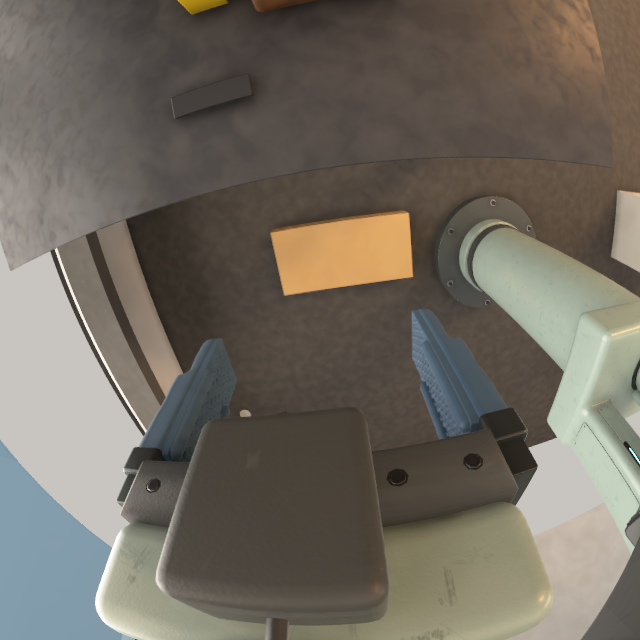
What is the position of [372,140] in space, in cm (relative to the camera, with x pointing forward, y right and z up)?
(33.1, 6.3, 21.5)

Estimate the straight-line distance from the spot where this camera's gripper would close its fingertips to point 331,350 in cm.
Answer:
124.0

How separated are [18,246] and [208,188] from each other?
16.09 inches

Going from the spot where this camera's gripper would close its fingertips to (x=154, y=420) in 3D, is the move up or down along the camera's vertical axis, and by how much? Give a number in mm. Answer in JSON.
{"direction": "down", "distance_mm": 24}

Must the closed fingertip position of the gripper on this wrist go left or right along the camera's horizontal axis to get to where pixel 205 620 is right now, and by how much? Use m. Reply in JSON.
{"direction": "left", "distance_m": 0.020}

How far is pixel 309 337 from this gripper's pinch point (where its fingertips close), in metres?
1.203

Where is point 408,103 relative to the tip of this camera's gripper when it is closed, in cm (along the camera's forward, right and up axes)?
(14.9, 10.7, 27.5)

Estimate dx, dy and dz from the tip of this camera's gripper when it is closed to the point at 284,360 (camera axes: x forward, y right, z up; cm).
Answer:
(125.8, -16.1, -17.0)

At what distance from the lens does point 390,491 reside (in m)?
0.059

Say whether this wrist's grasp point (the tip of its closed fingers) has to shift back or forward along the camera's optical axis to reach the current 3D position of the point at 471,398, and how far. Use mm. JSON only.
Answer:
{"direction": "back", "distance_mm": 68}

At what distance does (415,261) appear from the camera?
1.195 m

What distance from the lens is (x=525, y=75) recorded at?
0.269 meters

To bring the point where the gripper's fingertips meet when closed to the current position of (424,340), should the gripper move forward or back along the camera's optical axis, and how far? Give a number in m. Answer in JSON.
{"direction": "back", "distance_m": 0.031}

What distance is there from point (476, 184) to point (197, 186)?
108.5 centimetres

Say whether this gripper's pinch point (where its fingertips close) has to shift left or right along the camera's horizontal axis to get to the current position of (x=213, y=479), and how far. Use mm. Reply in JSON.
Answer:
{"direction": "left", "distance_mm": 16}

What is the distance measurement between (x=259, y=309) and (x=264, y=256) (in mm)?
232

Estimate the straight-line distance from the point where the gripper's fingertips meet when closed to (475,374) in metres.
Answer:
0.080

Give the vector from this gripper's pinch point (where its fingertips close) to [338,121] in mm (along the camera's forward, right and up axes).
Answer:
(162, 23, 249)

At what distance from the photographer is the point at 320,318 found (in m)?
1.315

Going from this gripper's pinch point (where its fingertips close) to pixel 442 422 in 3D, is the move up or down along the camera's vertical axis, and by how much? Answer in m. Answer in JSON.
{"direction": "down", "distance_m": 0.025}
